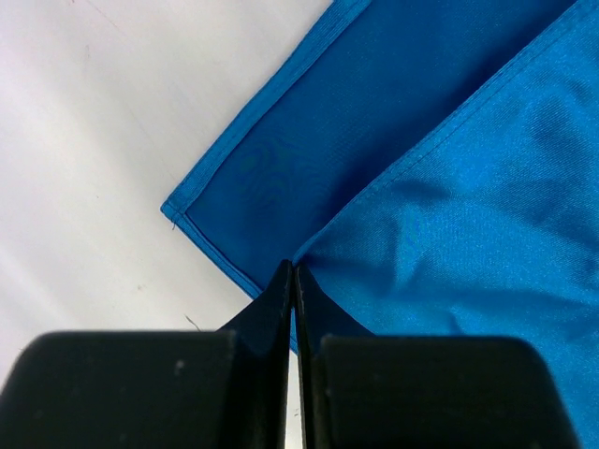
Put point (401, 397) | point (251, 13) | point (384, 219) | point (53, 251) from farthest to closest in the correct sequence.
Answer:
point (53, 251) → point (384, 219) → point (251, 13) → point (401, 397)

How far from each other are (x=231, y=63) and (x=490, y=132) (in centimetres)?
9.7

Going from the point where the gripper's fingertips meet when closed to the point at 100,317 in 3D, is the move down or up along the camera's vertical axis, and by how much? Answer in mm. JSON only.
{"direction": "down", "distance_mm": 33}

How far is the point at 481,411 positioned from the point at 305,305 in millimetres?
71

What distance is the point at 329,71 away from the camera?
13.5 cm

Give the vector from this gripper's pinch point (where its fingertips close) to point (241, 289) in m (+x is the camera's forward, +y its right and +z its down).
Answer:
(0.025, -0.025, 0.012)

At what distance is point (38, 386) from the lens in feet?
0.102

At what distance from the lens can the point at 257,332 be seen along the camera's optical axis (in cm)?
8.1

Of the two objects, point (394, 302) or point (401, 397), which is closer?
point (401, 397)

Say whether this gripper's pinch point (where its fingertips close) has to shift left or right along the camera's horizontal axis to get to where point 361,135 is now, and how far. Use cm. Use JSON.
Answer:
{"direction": "right", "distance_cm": 2.7}

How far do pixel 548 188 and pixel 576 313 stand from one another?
0.058 metres

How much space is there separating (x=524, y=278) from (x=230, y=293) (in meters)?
0.129

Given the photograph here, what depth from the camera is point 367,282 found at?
16.1cm

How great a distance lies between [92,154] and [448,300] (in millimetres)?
169

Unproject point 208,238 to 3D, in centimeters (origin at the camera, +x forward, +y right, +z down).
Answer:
(16.8, -4.2, 0.5)

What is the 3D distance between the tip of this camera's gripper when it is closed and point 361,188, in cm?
4.4

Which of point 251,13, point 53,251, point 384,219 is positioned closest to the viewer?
point 251,13

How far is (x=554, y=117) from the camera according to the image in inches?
5.02

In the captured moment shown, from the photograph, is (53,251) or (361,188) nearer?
(361,188)

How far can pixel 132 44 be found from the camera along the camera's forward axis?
5.36 inches

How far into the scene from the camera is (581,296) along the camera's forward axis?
0.149 metres

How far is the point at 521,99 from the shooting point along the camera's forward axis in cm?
12.9

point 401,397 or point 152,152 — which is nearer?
point 401,397

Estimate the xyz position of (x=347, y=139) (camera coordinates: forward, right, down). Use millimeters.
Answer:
(144, 18, -34)

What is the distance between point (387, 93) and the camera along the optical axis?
13.6 centimetres

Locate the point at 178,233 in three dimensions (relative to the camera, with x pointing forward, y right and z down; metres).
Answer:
(0.169, -0.056, 0.003)

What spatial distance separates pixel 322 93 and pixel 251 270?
0.084 metres
